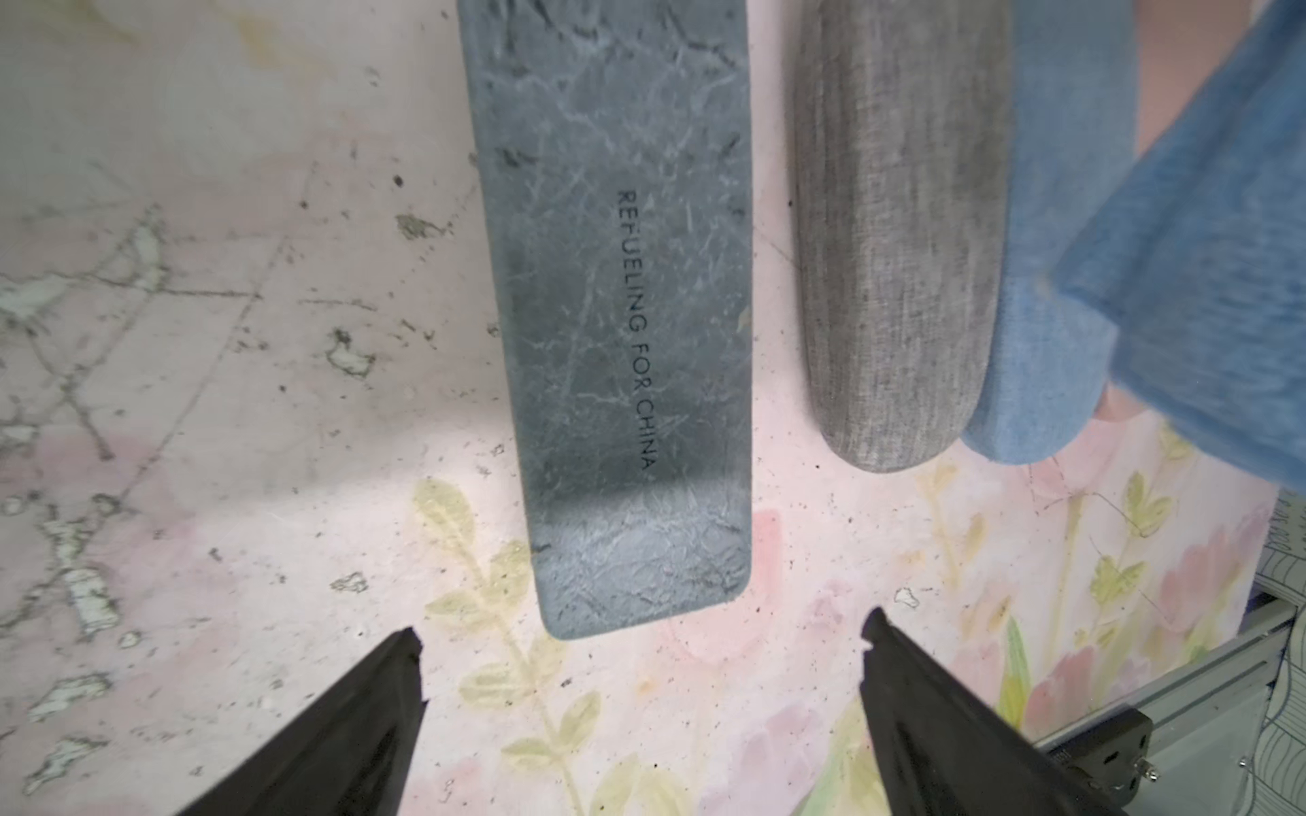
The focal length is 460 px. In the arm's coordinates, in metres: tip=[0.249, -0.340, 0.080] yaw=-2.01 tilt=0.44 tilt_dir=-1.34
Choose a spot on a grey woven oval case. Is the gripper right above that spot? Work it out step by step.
Grey woven oval case: at (898, 281)
Spot straight below the gripper: (602, 567)
Offset right in the image ~ 0.089 m
Offset up in the image ~ 0.073 m
Image right, in the arm's axes = (cos(yaw), sin(yaw)) = (cos(-2.01), sin(-2.01)) = (-0.425, -0.905)
Image up, in the arm's axes = (-sin(yaw), cos(yaw)) = (0.905, -0.425)
Move = offset right * image right + offset up * image up = 0.089 * (-0.425, -0.905) + 0.073 * (0.905, -0.425) = (0.028, -0.112) m
Goal = tip + move = (0.249, -0.340) + (0.028, -0.112) = (0.277, -0.452) m
Length of the move = sqrt(0.028**2 + (-0.112)**2) = 0.115 m
Lined up (within 0.02 m)? 0.115 >= 0.02, so no
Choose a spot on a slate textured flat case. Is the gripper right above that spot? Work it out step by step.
Slate textured flat case: at (622, 317)
Spot straight below the gripper: (602, 567)
Offset right in the image ~ 0.005 m
Offset up in the image ~ 0.064 m
Image right, in the arm's axes = (cos(yaw), sin(yaw)) = (cos(-2.01), sin(-2.01)) = (-0.425, -0.905)
Image up, in the arm's axes = (-sin(yaw), cos(yaw)) = (0.905, -0.425)
Move = offset right * image right + offset up * image up = 0.005 * (-0.425, -0.905) + 0.064 * (0.905, -0.425) = (0.056, -0.032) m
Goal = tip + move = (0.249, -0.340) + (0.056, -0.032) = (0.305, -0.372) m
Length of the move = sqrt(0.056**2 + (-0.032)**2) = 0.064 m
Lined up (within 0.02 m)? 0.064 >= 0.02, so no
